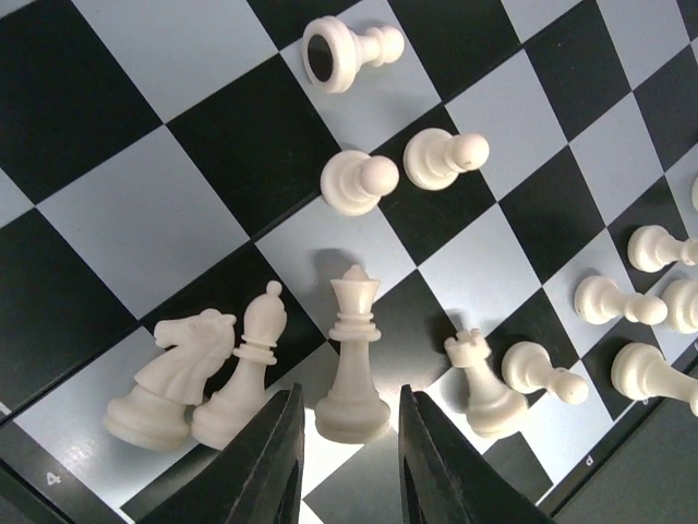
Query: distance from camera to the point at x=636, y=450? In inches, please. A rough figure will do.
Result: It's about 6 in away.
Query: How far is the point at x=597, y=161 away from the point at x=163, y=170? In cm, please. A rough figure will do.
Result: Estimated: 13 cm.
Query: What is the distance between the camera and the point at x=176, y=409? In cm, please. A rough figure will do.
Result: The camera is 9 cm from the point at x=176, y=409.
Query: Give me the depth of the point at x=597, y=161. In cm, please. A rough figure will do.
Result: 14 cm, roughly.
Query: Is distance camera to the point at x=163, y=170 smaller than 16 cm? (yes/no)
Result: yes
